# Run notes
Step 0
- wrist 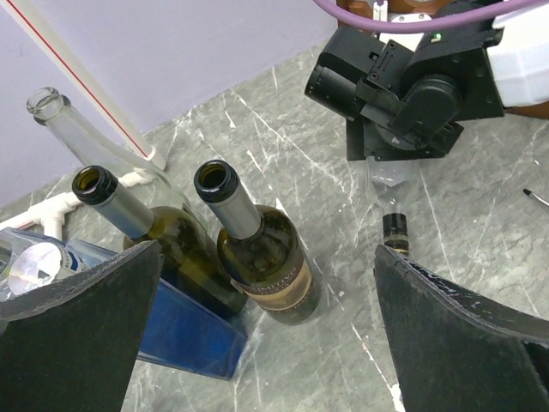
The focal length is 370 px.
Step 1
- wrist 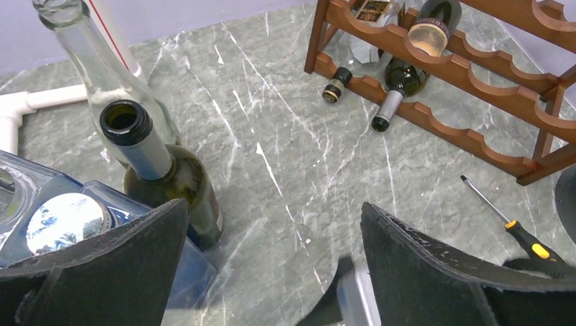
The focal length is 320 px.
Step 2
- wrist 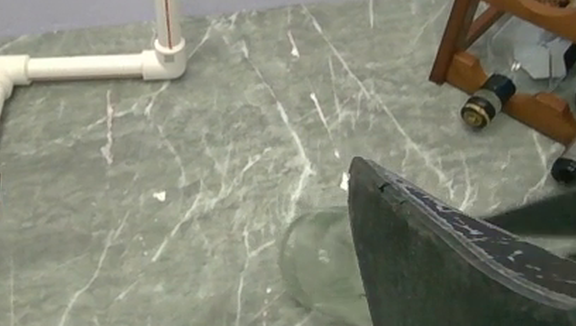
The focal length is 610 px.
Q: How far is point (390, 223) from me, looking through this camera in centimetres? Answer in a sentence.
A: Its depth is about 12.3 centimeters.
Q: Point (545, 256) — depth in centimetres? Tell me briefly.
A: About 9.5 centimeters.
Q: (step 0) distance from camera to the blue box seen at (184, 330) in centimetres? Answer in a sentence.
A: That's 32.6 centimeters.
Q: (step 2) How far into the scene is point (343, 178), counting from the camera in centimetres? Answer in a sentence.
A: The camera is 60.9 centimeters from point (343, 178).
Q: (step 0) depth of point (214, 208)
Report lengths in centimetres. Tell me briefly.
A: 25.3 centimeters from the camera.
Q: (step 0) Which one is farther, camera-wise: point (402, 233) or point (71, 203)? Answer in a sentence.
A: Point (71, 203) lies farther out.
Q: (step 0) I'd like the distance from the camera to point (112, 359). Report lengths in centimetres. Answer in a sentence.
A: I'd say 10.9 centimeters.
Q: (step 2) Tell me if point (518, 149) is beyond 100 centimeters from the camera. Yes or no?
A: no
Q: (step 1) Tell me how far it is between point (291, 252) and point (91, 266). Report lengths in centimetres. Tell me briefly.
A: 39.9 centimeters or so.
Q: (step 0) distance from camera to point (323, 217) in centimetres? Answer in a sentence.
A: I'd say 53.7 centimeters.
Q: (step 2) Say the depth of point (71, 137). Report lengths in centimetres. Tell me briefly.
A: Approximately 61.0 centimeters.
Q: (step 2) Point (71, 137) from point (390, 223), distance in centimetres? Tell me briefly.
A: Roughly 54.5 centimeters.
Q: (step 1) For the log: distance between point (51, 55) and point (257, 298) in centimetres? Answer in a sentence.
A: I'd say 52.8 centimeters.
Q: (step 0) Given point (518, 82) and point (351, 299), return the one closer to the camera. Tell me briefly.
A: Looks like point (518, 82).
